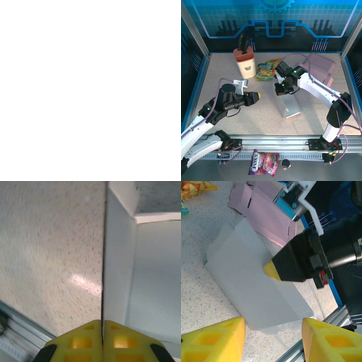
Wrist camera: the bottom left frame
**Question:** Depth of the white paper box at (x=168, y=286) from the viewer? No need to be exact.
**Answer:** Close to 22 cm.

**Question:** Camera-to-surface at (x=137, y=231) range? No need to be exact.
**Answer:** Around 22 cm.

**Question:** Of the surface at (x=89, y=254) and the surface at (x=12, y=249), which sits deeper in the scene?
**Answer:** The surface at (x=12, y=249) lies farther out.

